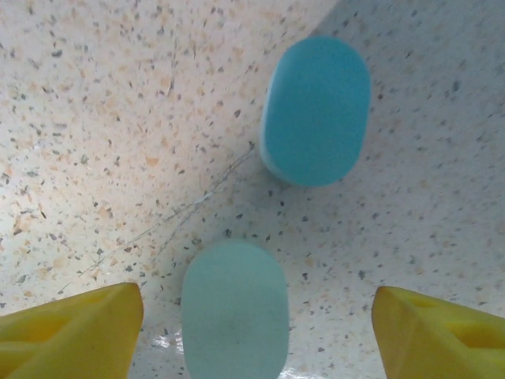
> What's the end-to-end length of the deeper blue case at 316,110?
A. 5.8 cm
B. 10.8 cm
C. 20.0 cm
A
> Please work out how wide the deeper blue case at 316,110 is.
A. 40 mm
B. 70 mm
A
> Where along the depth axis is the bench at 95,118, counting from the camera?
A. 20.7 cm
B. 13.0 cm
B
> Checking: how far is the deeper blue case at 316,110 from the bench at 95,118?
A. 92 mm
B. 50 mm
A
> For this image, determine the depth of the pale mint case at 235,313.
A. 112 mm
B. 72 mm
A
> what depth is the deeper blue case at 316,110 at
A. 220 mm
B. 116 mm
B
